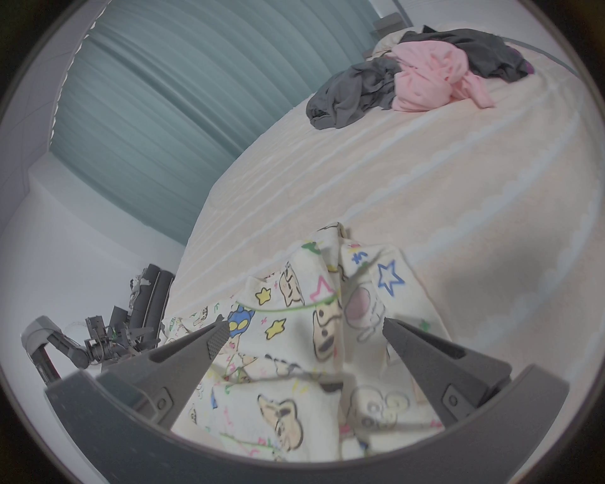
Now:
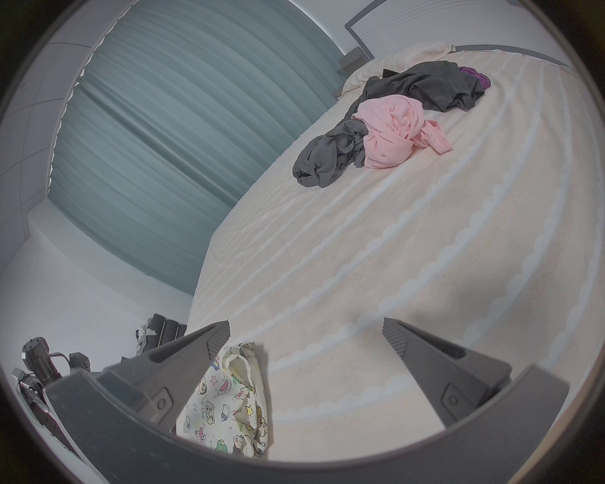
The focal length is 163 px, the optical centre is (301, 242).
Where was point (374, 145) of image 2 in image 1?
[408, 82]
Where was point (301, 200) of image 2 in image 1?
[311, 141]
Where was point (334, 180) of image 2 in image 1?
[354, 121]
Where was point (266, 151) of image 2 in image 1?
[281, 102]
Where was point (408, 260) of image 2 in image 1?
[443, 203]
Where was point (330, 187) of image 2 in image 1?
[347, 128]
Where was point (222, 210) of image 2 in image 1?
[227, 160]
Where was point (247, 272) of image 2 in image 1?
[240, 216]
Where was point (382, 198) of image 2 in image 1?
[411, 136]
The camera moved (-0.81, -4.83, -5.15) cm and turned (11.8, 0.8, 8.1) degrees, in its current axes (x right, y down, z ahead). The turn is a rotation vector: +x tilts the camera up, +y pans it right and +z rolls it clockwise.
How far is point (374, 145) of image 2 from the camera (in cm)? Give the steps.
Match in image 1: (408, 82)
Lens distortion: too large to triangulate
Depth by eye: about 25.6 cm
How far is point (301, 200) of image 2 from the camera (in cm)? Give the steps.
Match in image 1: (311, 141)
Lens distortion: too large to triangulate
Depth by eye: about 45.0 cm
